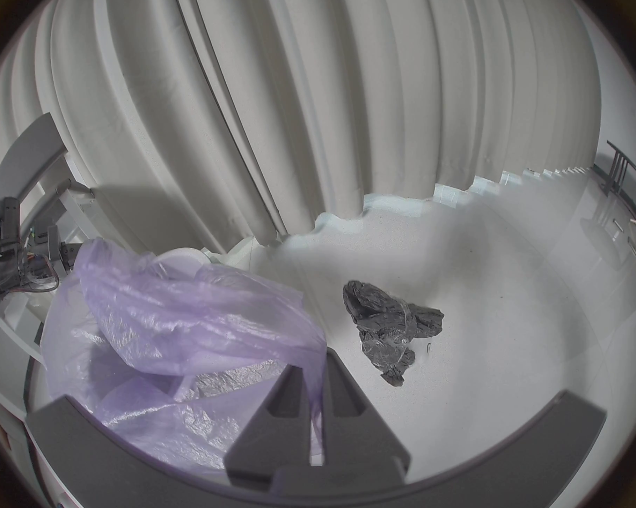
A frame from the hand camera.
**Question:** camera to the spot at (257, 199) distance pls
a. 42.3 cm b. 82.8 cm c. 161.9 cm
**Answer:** a

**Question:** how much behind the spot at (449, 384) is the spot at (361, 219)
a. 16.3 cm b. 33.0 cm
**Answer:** b

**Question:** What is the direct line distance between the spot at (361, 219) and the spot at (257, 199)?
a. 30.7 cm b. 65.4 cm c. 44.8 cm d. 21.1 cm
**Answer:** a

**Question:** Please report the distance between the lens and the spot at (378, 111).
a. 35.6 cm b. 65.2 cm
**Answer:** a

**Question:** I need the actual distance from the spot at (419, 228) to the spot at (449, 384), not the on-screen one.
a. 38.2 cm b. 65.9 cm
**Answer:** a

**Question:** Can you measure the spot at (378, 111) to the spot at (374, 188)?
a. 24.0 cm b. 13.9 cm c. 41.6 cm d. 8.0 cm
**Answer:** a

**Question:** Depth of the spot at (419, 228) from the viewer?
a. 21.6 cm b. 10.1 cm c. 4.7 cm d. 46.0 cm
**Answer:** d

